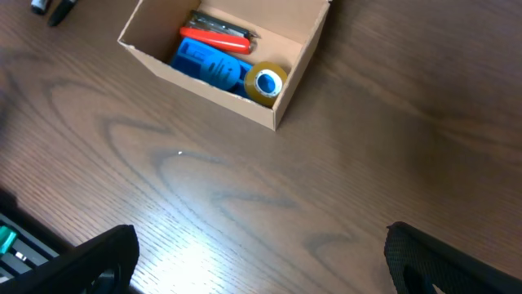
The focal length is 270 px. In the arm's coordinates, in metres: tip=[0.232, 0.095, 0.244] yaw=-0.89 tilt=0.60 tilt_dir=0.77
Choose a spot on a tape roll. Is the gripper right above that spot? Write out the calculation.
Tape roll: pixel (265, 78)
Going straight down, the gripper lands at: (270, 205)
Error right in the image ≈ -0.006 m
Error up in the image ≈ 0.159 m
Image right, in the arm's axes = (cos(yaw), sin(yaw)) = (cos(-0.89), sin(-0.89)) = (0.629, -0.777)
Image up, in the arm's axes = (-sin(yaw), cos(yaw)) = (0.777, 0.629)
Move = error right · image right + error up · image up = -0.006 · (0.629, -0.777) + 0.159 · (0.777, 0.629) = (0.120, 0.105) m
New position = tip + move = (0.232, 0.095) + (0.120, 0.105) = (0.352, 0.200) m
Length of the move = √(0.120² + 0.105²) = 0.159 m
Lined up (within 0.02 m)? 0.159 ≥ 0.02, so no
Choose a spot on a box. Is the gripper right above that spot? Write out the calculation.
Box: pixel (285, 20)
Going straight down, the gripper lands at: (270, 205)
Error right in the image ≈ 0.019 m
Error up in the image ≈ 0.235 m
Image right, in the arm's axes = (cos(yaw), sin(yaw)) = (cos(-0.89), sin(-0.89)) = (0.629, -0.777)
Image up, in the arm's axes = (-sin(yaw), cos(yaw)) = (0.777, 0.629)
Move = error right · image right + error up · image up = 0.019 · (0.629, -0.777) + 0.235 · (0.777, 0.629) = (0.195, 0.133) m
New position = tip + move = (0.232, 0.095) + (0.195, 0.133) = (0.427, 0.228) m
Length of the move = √(0.195² + 0.133²) = 0.236 m
Lined up (within 0.02 m)? 0.236 ≥ 0.02, so no
